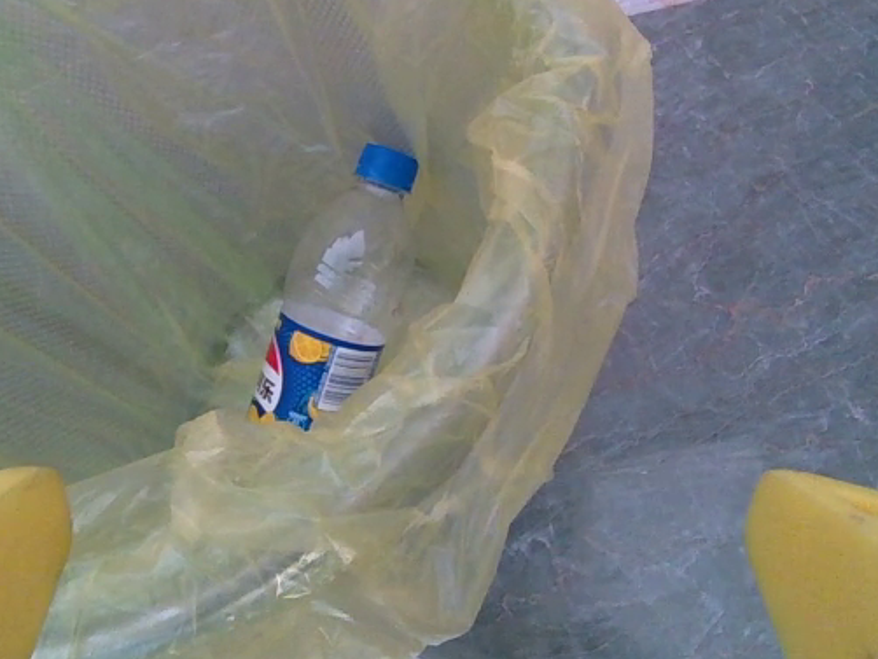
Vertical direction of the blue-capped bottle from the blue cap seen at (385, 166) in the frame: down
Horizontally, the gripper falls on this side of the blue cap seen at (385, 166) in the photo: right
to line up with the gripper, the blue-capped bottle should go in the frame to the right.
